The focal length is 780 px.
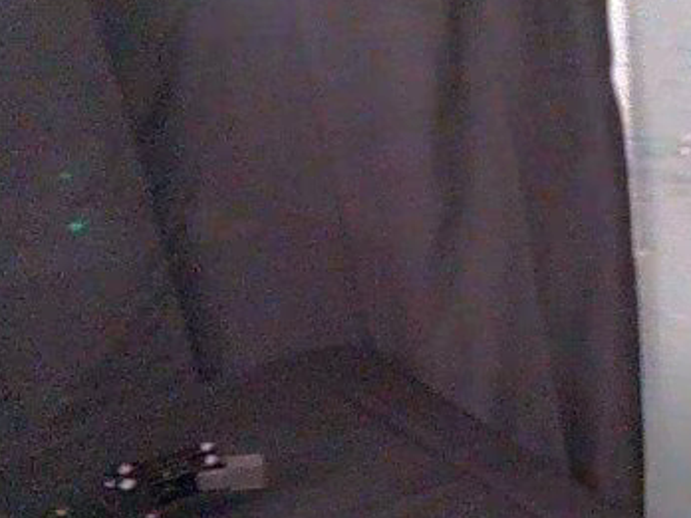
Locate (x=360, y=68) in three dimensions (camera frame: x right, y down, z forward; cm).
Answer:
(1.6, -18.9, 78.2)

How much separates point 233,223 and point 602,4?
0.428 metres

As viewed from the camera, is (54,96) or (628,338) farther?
(628,338)

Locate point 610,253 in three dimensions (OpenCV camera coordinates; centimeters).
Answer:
(27.8, -0.6, 79.7)

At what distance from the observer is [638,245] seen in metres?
0.815

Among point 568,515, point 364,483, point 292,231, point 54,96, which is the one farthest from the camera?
point 292,231

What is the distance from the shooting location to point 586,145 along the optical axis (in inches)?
30.75

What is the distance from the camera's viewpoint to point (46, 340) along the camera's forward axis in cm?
77.4

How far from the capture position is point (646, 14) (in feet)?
2.448

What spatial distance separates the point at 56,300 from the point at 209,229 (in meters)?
0.157

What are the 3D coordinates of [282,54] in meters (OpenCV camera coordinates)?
(-0.059, -0.198, 0.769)

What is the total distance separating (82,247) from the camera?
2.503ft

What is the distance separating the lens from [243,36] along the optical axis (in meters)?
0.757

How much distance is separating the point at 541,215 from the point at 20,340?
53.1 centimetres

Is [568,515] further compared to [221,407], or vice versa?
[221,407]

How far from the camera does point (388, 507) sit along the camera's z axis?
1.852 ft

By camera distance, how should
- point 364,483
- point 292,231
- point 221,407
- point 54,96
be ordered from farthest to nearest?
1. point 292,231
2. point 221,407
3. point 54,96
4. point 364,483

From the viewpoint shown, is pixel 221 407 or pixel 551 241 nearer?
pixel 221 407

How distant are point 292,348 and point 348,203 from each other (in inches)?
6.70

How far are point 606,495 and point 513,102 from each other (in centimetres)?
46.5

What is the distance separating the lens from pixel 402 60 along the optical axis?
783 millimetres

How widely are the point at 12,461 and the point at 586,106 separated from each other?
0.646 m

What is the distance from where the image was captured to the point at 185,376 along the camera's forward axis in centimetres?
83.0
